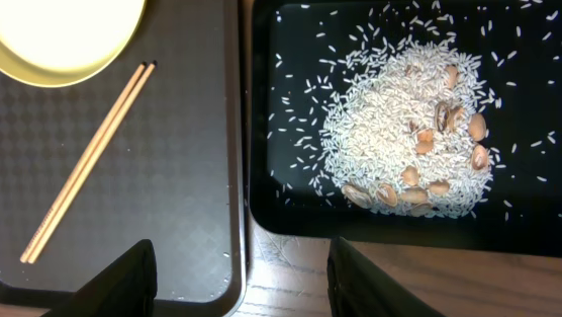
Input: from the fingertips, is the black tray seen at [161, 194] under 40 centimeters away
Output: yes
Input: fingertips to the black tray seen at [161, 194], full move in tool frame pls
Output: 7.0 centimeters left, 9.5 centimeters down, 18.5 centimeters forward
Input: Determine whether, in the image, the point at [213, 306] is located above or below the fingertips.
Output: below
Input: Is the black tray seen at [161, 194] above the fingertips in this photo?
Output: yes
